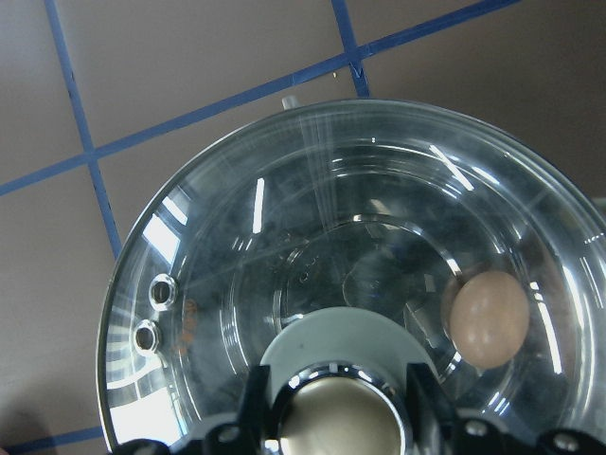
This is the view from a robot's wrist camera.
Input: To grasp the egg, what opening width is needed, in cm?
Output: 4.8cm
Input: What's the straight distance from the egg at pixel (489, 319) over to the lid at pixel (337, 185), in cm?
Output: 11.7cm
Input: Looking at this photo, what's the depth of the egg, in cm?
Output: 25.1cm
